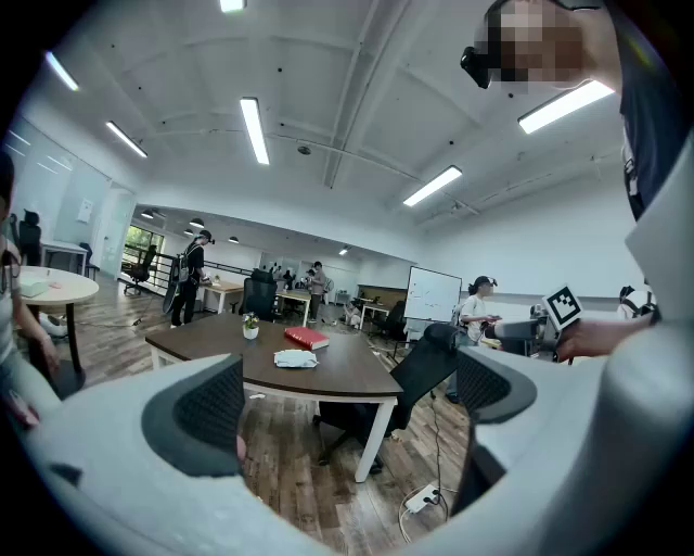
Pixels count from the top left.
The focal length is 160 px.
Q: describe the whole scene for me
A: It's a fisheye view of a bright, open office or lab with a wood-look floor, white walls and strip lights on the ceiling. A dark-topped table with white legs stands in the middle, holding a small potted plant, a red item and a light-coloured pack, with black office chairs around it. Several people are around the room, some wearing head-mounted gear, and there's a whiteboard towards the right.
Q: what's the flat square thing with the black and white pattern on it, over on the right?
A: It's a fiducial marker tag, like an AprilTag or ArUco marker.
Q: Distance from camera to the pack @ (294, 359): does it exceed 1.6 m?
A: No.
Q: depth of point (428, 304)
A: Roughly 2.79 m.
Q: Could you work out the distance between point (433, 313) and the pack @ (294, 359)?
A: I'd say 2.76 m.
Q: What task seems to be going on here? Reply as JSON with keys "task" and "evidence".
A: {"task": "people appear to be collecting manipulation data with hand-held grippers at tables", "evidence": "gripper jaws in the foreground, a person on the right holding a device with a marker tag, and people wearing head-mounted gear"}
Q: is the camera less than 5.4 m away from point (473, 223)
A: Yes.
